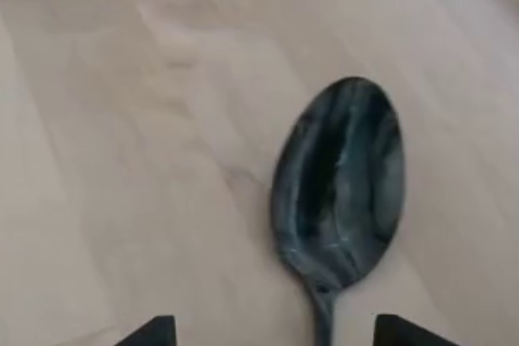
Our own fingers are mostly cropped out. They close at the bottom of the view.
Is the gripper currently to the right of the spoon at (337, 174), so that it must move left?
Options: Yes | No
No
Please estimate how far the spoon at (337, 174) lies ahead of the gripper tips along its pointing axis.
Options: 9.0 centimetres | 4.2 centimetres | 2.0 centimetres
4.2 centimetres
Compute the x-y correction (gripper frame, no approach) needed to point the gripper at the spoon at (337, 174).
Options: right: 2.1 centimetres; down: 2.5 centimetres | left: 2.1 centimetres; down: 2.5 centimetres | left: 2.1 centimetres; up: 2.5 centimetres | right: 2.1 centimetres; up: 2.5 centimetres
right: 2.1 centimetres; up: 2.5 centimetres
